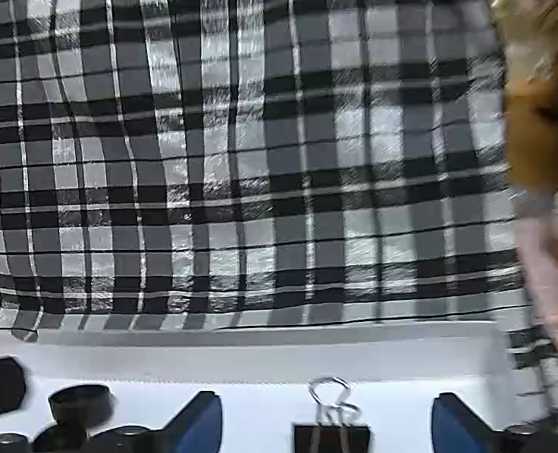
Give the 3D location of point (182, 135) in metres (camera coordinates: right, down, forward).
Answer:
(-0.061, -0.057, 0.351)

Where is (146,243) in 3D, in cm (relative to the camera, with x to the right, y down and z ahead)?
(-8.7, 1.0, 36.7)

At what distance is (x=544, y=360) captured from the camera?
242 mm

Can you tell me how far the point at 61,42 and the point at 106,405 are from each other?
226mm

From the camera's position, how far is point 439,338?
24.3cm

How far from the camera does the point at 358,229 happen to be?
13.29 inches

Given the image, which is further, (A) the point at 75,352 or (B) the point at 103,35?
(B) the point at 103,35

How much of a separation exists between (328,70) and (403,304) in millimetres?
144

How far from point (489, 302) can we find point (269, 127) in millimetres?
163

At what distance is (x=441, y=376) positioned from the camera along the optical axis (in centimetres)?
24.7

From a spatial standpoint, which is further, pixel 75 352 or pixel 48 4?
pixel 48 4

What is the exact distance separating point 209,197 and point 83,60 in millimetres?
121

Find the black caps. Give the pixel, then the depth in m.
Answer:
(81, 401), 0.264 m

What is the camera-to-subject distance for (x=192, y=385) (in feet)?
0.922

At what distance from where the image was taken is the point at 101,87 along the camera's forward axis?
0.341 m

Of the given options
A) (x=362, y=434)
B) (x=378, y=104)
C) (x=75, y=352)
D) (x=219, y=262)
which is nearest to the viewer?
(x=362, y=434)

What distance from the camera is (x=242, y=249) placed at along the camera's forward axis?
13.94 inches

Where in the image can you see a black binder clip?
(331, 442)

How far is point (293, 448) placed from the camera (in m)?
0.230
